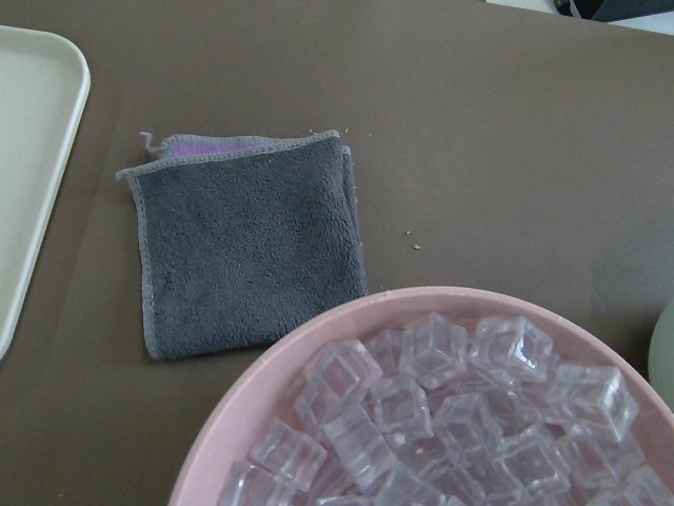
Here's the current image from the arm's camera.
less depth (pixel (371, 433) vs pixel (3, 320)) = pixel (371, 433)
less depth (pixel (552, 444) vs pixel (342, 213)) = pixel (552, 444)
less depth (pixel (201, 316) vs pixel (586, 212)) = pixel (201, 316)
camera depth of pixel (67, 118) = 11.6 inches
line length pixel (371, 433) to pixel (67, 118) = 10.0 inches
